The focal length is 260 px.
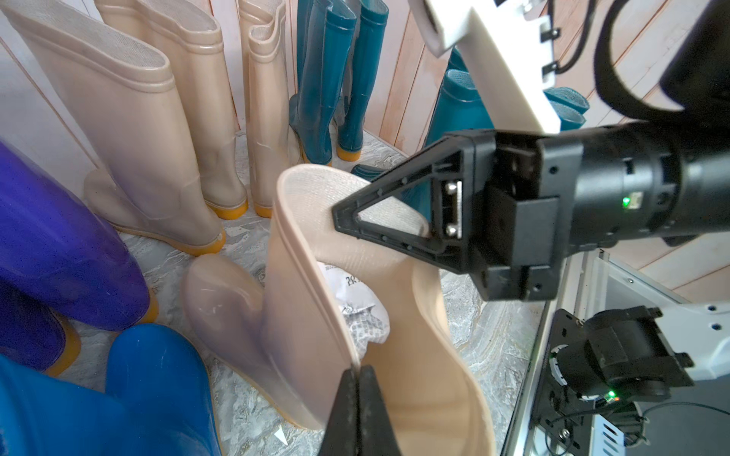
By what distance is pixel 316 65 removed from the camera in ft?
1.286

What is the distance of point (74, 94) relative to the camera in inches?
9.17

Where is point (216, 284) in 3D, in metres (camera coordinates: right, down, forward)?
(-0.152, 0.052, 0.273)

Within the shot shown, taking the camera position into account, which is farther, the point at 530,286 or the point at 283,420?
the point at 283,420

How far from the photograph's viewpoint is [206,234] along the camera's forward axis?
0.359 m

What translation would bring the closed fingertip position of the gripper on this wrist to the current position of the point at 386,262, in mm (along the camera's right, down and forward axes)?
(18, -32, 77)

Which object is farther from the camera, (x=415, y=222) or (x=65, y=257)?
(x=65, y=257)

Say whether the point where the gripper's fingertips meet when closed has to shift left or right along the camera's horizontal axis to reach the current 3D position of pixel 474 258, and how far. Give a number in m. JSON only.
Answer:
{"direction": "right", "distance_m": 0.062}

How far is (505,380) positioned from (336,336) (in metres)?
0.384

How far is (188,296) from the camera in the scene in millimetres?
268

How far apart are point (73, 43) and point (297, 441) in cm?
40.2

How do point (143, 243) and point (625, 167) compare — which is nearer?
point (625, 167)

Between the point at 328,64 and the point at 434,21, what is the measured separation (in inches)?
11.74

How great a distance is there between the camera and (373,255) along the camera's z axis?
17.3 centimetres

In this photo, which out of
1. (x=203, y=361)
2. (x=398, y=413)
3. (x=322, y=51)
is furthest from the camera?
(x=322, y=51)

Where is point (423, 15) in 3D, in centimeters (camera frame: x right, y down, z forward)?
(3.1, -9.9, 12.3)

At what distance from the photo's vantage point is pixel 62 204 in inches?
7.60

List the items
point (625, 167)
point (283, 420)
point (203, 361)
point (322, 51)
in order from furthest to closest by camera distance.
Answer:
point (322, 51) → point (203, 361) → point (283, 420) → point (625, 167)

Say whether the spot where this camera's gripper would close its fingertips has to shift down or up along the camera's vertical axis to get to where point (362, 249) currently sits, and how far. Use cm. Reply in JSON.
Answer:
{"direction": "up", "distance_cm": 4.0}

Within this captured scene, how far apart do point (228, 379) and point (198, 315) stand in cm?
10.1

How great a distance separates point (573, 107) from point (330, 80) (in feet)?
1.028

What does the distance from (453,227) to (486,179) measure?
0.092ft

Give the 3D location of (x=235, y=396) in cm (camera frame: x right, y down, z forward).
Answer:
(-14.6, 18.2, 30.3)

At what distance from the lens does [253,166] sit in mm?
377

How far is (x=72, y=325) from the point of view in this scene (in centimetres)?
31.6

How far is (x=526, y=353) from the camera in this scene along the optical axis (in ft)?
1.290

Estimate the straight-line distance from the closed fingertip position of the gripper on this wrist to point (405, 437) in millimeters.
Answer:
76
